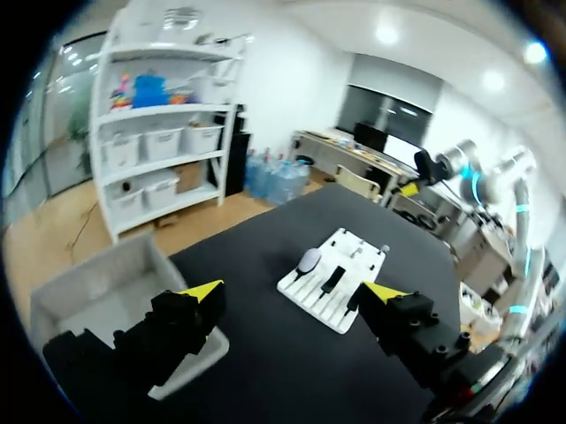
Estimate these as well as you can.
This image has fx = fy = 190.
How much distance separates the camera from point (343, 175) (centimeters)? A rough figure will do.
roughly 170 cm

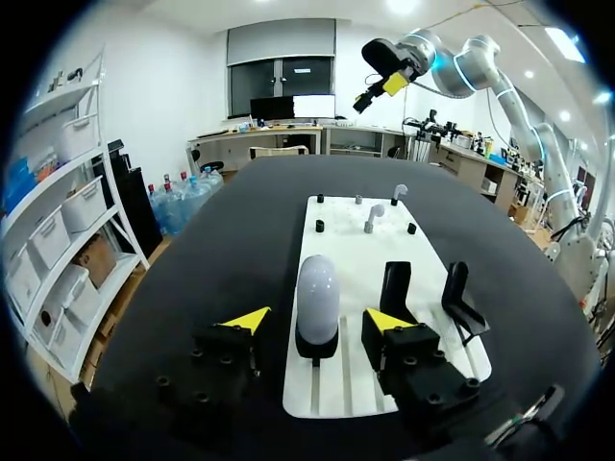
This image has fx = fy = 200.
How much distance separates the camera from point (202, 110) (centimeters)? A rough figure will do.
roughly 219 cm

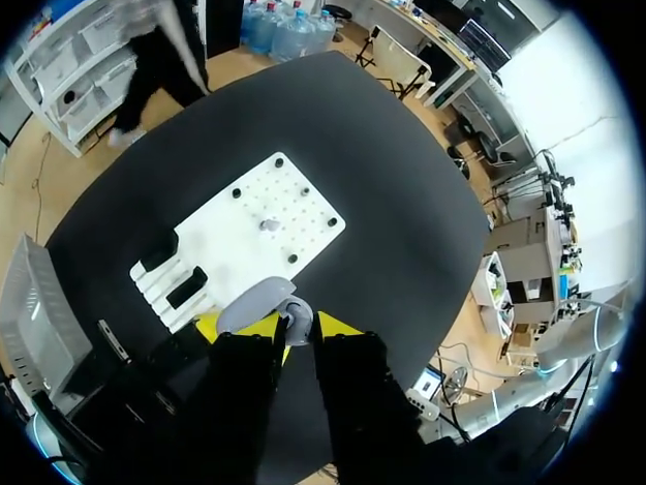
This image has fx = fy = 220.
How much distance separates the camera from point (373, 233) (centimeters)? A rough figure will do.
roughly 36 cm

